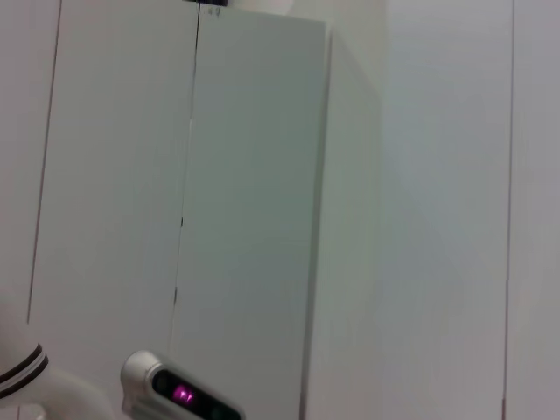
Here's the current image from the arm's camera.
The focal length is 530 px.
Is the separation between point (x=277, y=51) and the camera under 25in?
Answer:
No
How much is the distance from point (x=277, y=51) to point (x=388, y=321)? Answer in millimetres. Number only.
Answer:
877
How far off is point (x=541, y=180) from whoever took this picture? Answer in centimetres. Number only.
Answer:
66.4
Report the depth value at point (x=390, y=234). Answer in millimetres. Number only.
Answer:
1024
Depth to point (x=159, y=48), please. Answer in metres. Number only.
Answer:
1.484
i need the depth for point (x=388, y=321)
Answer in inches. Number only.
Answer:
39.7
